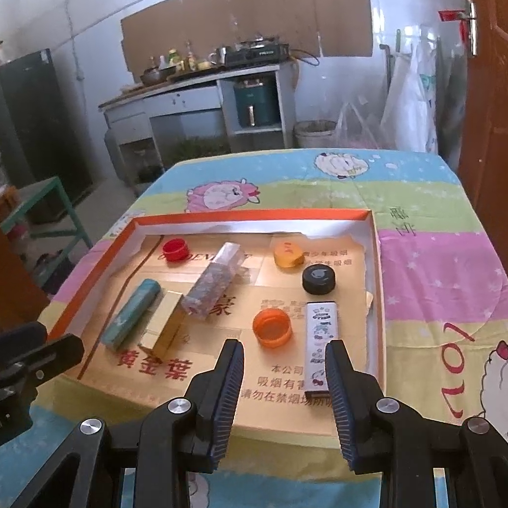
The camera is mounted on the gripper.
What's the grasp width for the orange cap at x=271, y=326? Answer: Around 3.0cm
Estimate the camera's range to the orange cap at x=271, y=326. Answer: Around 23.5cm
